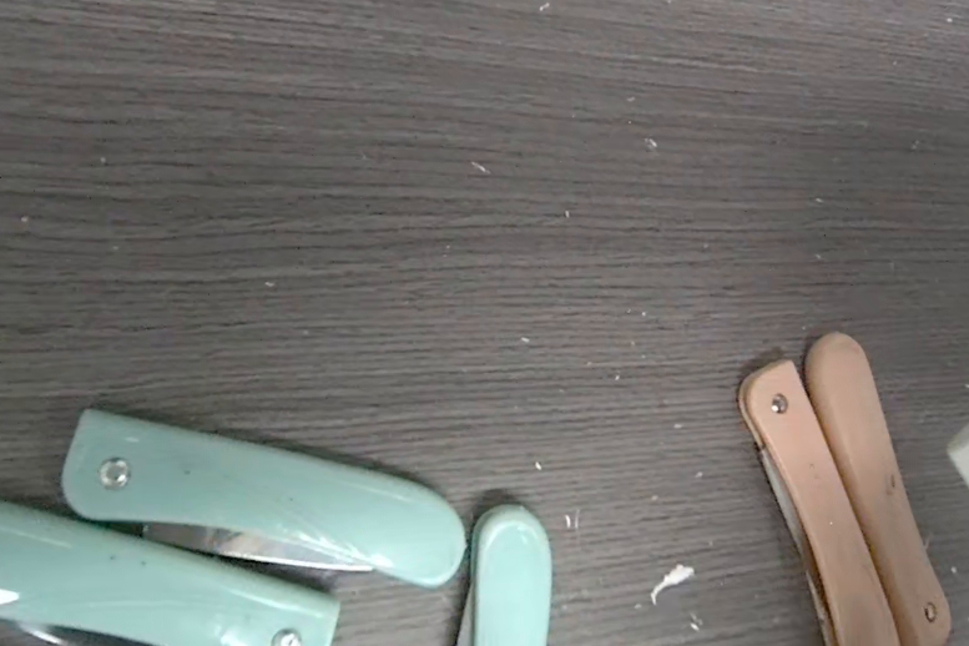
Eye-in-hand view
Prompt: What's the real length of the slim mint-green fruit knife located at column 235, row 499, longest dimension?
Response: ~9.7cm.

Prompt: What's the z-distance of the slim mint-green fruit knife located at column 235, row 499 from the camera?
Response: ~20.0cm.

